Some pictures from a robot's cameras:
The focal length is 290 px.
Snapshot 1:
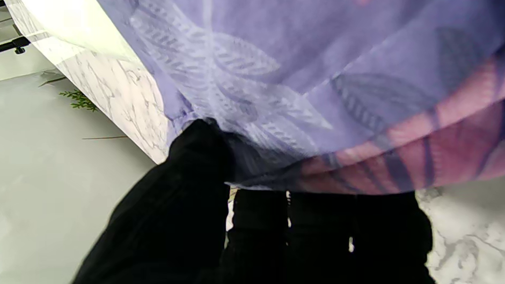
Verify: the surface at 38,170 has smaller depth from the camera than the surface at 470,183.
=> no
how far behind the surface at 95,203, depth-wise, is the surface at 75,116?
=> 171 mm behind.
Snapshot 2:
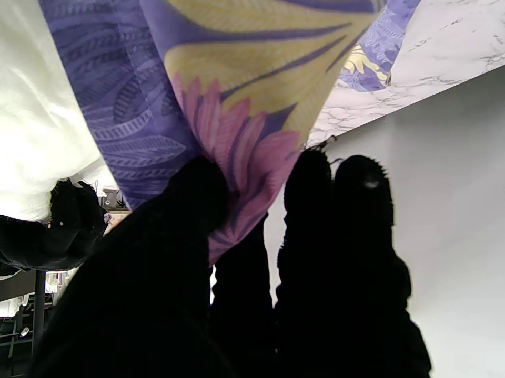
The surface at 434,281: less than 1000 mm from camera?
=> yes
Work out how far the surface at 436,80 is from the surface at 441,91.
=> It's about 83 mm.
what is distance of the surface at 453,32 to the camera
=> It's about 321 mm away.
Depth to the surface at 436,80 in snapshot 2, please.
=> Roughly 413 mm.
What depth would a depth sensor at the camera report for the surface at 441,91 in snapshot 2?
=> It's 478 mm away.
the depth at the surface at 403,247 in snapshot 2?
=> 486 mm.
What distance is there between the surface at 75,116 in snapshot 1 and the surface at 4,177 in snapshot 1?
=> Around 208 mm, point to point.
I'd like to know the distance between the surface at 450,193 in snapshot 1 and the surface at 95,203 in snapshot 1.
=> It's about 502 mm.
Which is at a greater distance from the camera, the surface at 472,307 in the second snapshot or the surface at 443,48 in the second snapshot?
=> the surface at 472,307 in the second snapshot
